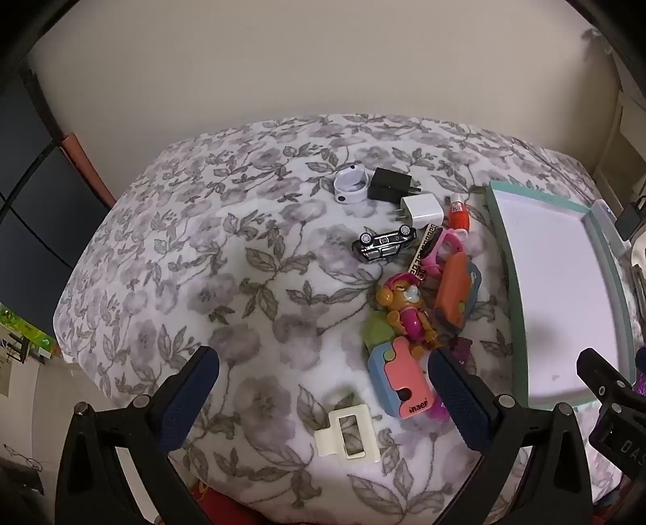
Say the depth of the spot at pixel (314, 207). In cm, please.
Estimated at 33.3 cm.
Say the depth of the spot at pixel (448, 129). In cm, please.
Estimated at 40.2 cm.
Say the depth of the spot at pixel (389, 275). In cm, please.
Estimated at 26.1 cm.
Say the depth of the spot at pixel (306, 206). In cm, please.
Estimated at 33.8 cm.
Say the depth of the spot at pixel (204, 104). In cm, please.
Estimated at 53.9 cm.
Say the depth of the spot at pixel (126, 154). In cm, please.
Estimated at 74.6 cm.
